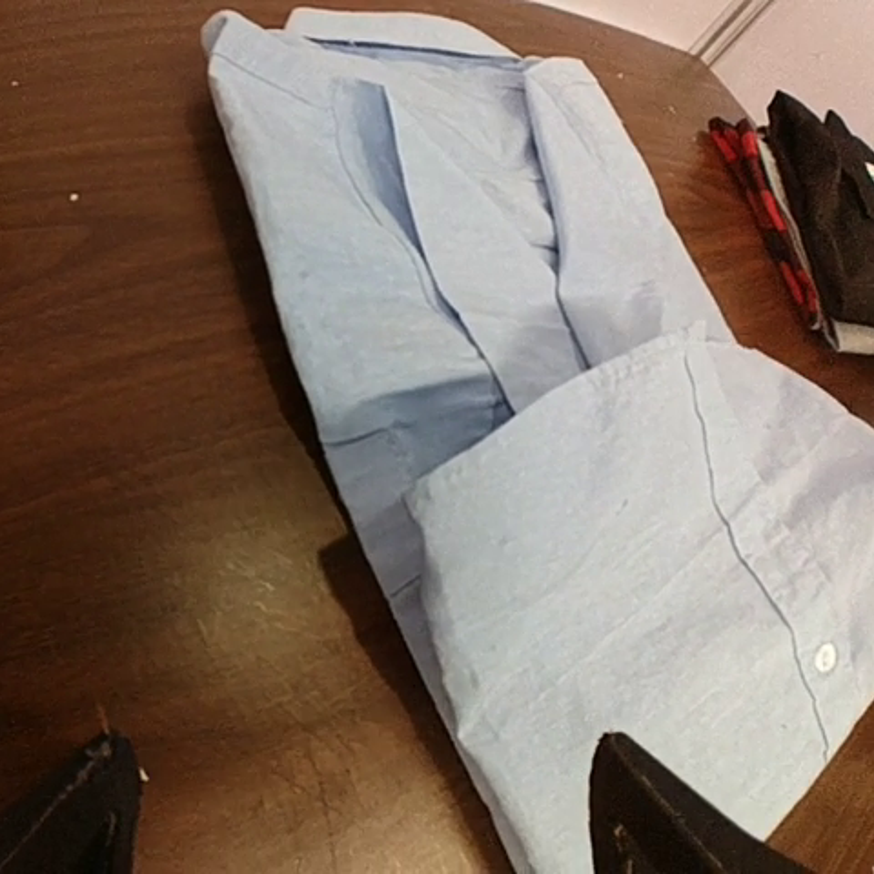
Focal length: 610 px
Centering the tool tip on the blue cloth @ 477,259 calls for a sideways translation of 4.6 centimetres right.
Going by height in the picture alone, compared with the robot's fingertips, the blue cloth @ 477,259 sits higher.
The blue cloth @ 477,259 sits 23.5 centimetres from the camera.
